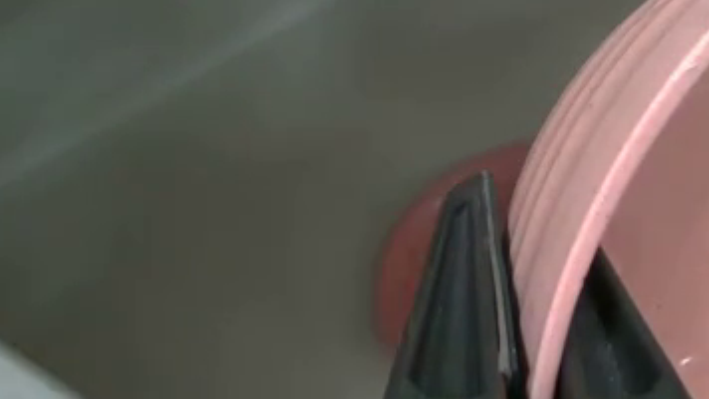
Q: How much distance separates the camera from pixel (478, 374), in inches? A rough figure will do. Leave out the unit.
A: 3
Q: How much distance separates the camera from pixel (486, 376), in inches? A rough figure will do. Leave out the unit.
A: 3
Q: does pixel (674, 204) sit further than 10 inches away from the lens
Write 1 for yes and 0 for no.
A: 0
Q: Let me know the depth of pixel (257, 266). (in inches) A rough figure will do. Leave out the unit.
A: 16
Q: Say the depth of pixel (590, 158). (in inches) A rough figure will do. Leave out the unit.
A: 3
